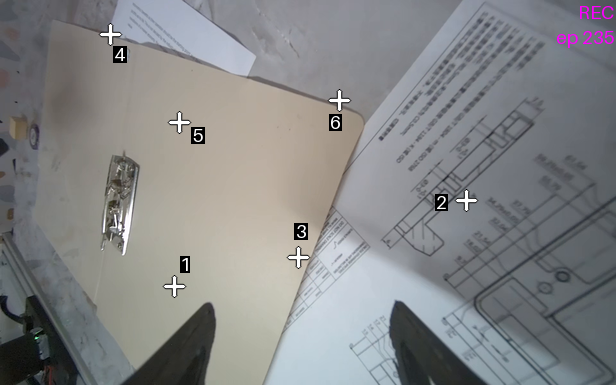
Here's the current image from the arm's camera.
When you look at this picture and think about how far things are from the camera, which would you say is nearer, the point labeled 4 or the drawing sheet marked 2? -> drawing sheet marked 2
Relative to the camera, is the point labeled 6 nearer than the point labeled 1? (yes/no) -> yes
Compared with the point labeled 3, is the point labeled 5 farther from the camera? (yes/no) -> yes
